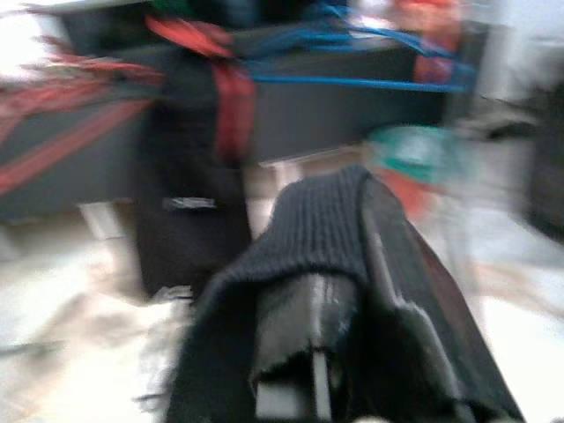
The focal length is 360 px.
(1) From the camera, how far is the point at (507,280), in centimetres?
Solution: around 98.9 cm
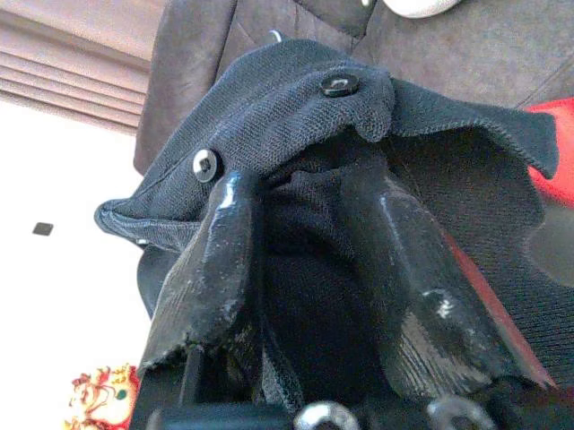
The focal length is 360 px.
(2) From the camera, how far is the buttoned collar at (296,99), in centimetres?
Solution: around 9.5 cm
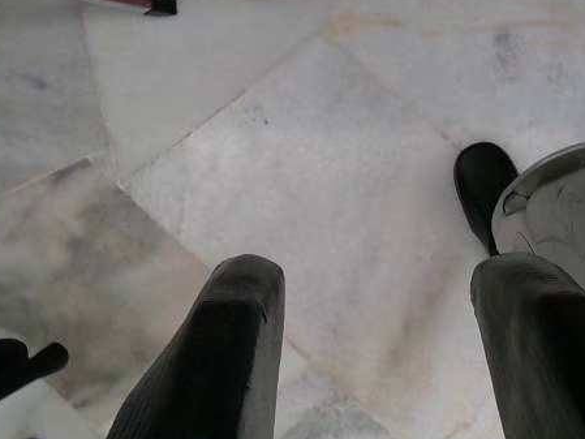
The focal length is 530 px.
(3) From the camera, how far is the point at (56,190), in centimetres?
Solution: around 72.1 cm
